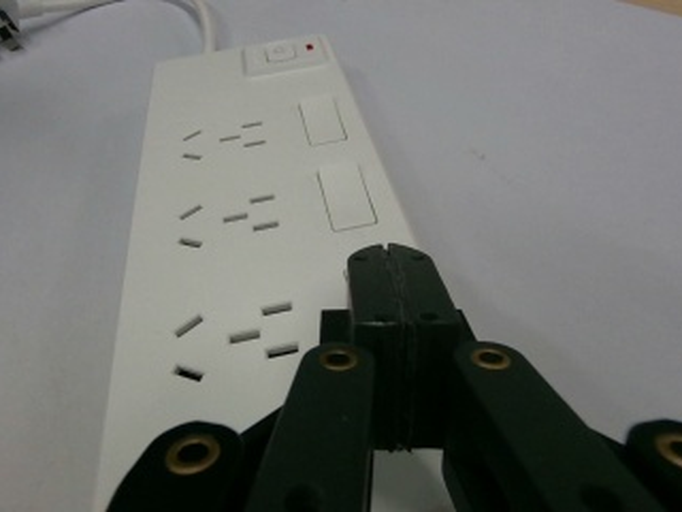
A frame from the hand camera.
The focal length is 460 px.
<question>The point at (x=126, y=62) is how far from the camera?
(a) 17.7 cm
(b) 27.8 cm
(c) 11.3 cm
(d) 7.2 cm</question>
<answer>(b)</answer>
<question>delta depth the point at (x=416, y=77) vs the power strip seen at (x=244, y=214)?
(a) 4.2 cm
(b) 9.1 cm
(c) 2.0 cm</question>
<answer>(b)</answer>
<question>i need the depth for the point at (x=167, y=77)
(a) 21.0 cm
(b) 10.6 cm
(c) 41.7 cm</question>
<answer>(a)</answer>
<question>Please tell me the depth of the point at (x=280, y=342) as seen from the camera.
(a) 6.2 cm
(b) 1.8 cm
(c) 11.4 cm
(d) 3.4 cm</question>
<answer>(c)</answer>
